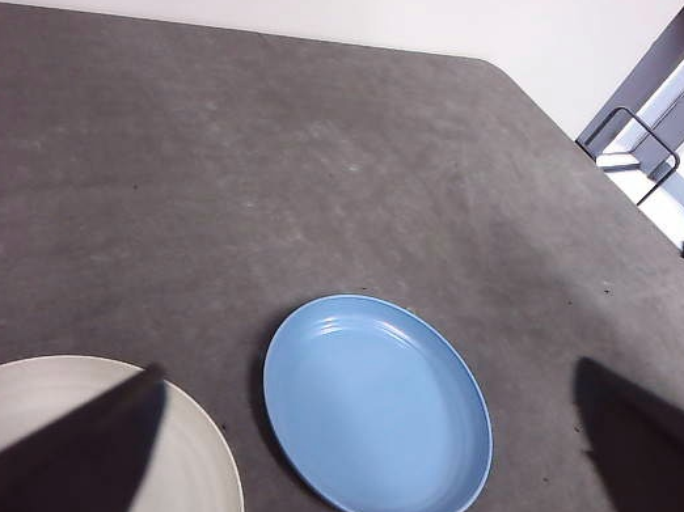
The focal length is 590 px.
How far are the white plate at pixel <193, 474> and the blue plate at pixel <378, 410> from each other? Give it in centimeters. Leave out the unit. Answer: 15.5
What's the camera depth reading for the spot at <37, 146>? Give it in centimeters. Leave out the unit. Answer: 53.5
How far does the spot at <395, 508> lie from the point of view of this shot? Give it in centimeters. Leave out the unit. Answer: 43.3
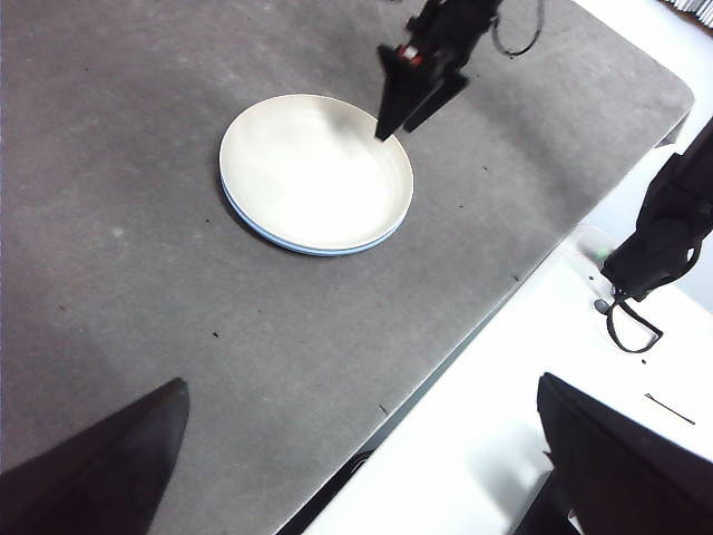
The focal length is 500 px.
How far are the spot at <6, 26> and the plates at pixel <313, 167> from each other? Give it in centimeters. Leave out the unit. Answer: 38.4
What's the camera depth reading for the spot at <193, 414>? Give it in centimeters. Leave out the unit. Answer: 40.0
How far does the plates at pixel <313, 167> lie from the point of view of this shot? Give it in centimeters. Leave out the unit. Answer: 55.6
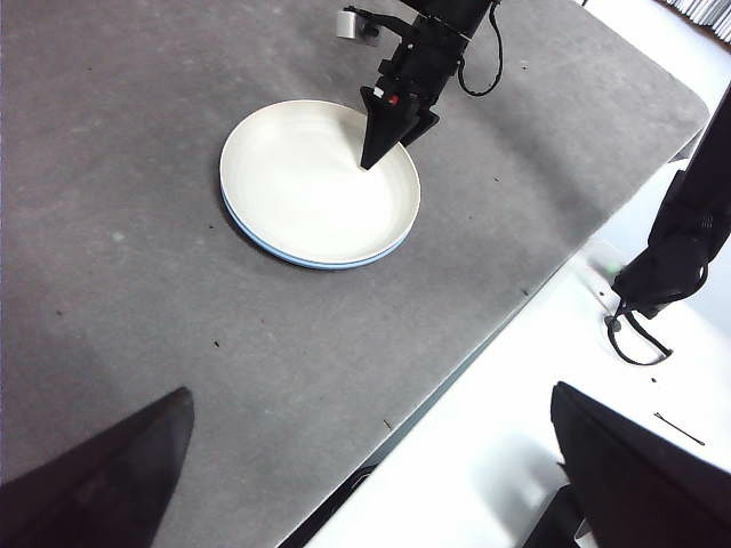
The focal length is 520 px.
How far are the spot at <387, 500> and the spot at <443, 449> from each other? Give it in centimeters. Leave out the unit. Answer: 6.6
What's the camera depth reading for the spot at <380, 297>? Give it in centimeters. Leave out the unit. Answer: 50.8
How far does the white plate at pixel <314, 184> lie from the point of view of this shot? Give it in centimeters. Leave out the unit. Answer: 54.7
